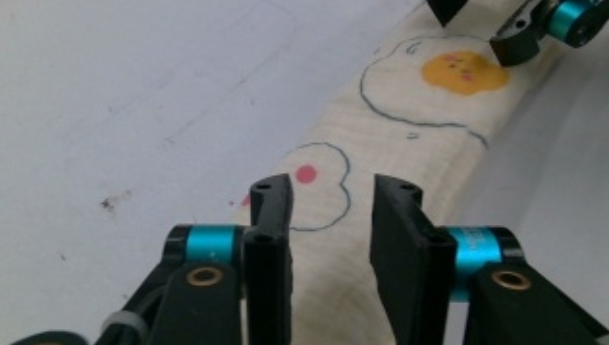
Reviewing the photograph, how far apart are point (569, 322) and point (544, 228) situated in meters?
0.135

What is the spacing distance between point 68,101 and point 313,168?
0.134 m

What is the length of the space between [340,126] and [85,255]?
0.385 feet

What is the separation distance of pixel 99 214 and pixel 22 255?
31 millimetres

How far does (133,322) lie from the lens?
0.212 ft

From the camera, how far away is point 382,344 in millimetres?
123

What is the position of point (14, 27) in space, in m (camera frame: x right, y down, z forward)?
(-0.173, -0.086, 0.247)

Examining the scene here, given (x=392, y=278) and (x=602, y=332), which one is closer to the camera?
(x=602, y=332)

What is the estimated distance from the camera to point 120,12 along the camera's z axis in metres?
0.261

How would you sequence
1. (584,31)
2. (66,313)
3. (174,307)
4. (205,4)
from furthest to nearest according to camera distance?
(205,4) > (584,31) > (66,313) > (174,307)

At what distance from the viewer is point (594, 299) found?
161 mm

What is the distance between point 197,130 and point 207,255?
13.2 centimetres

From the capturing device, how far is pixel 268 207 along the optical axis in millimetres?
85

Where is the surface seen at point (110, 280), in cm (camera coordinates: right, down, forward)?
(-7.3, 4.0, 15.2)

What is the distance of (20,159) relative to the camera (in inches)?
7.28

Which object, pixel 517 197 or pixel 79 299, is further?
pixel 517 197

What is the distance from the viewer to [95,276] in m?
0.153

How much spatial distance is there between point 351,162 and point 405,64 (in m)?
0.063

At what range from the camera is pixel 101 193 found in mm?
176

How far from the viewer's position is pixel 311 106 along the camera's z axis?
8.55 inches

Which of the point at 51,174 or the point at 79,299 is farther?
the point at 51,174

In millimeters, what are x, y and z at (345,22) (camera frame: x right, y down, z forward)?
(26, -94, 267)

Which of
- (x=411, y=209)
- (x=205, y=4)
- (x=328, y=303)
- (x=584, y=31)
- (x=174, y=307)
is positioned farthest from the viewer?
(x=205, y=4)
